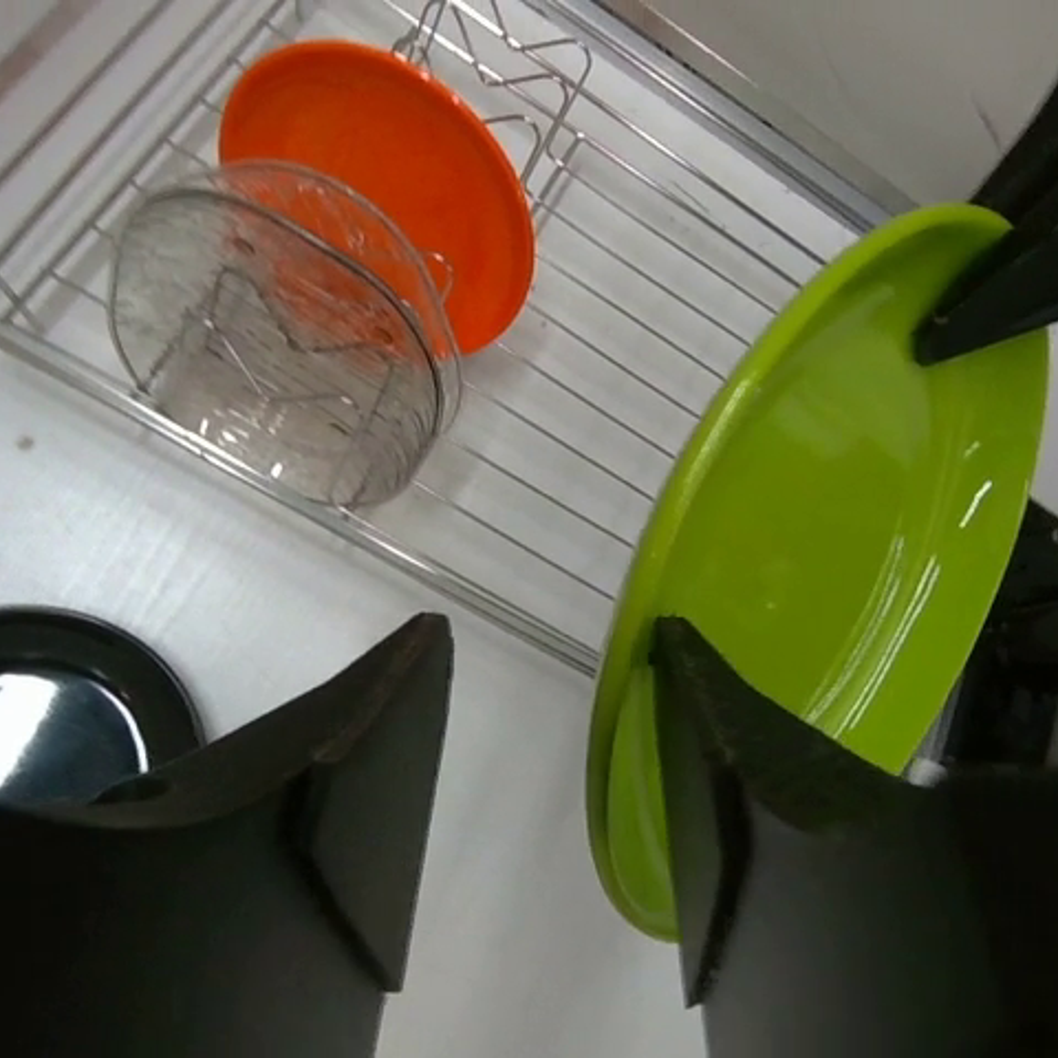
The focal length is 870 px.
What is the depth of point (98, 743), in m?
0.370
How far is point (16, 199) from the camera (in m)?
0.412
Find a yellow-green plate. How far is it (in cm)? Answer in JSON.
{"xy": [832, 527], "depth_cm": 19.6}
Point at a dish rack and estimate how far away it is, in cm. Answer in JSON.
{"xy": [675, 241], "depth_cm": 54.2}
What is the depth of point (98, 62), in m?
0.439
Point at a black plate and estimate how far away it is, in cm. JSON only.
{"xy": [25, 704], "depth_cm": 36.7}
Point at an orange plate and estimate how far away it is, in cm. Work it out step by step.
Position in the image: (338, 109)
Edge pixels: (257, 63), (530, 278)
Size in the image = sqrt((530 - 257)^2 + (278 - 63)^2) = 347 px
Actual size: about 13.9 cm
Depth = focal length * actual size / size in the image = 870 * 13.9 / 347 = 34.9 cm
